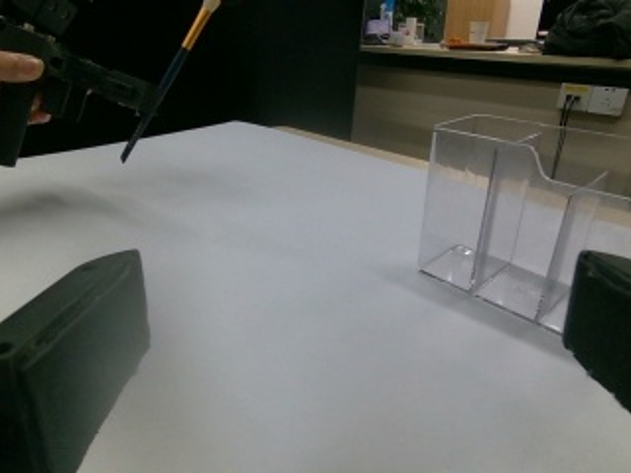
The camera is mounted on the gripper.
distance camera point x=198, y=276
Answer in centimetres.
29.0 centimetres.

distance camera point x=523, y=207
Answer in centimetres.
22.8 centimetres.

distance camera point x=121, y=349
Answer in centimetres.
7.1 centimetres.

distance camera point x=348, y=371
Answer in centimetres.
21.2 centimetres.

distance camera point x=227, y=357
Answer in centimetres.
22.0 centimetres.

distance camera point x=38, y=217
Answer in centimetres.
37.7 centimetres.

